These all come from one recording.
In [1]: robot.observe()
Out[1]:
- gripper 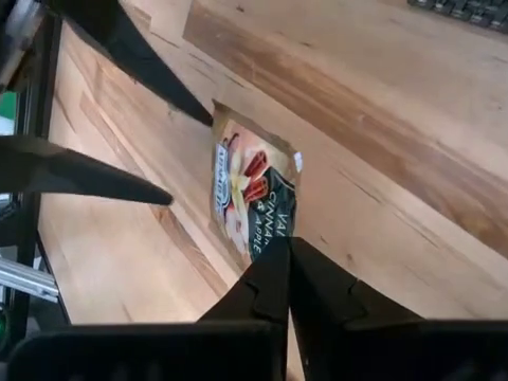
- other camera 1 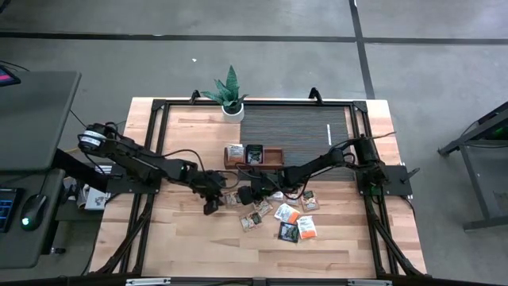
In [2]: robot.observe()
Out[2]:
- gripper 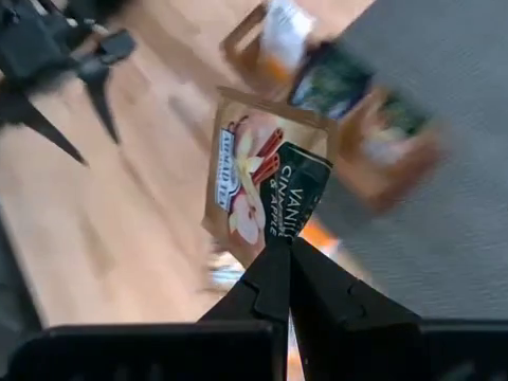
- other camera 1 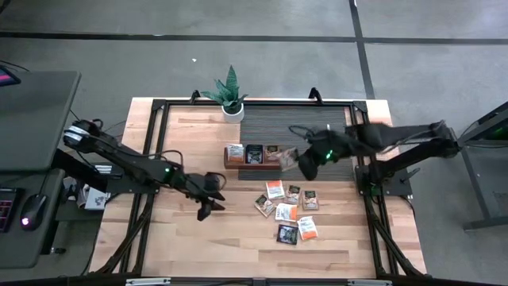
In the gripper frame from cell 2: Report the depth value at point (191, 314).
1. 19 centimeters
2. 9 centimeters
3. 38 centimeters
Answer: 3
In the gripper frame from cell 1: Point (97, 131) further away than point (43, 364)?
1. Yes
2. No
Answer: 1
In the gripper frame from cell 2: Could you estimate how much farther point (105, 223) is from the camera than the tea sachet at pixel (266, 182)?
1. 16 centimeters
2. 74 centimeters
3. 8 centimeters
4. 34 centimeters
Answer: 4
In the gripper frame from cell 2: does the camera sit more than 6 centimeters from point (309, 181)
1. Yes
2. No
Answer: 1
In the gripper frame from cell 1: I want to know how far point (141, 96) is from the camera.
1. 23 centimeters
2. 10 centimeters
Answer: 1
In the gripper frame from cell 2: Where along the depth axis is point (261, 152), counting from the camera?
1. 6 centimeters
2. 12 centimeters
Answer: 2
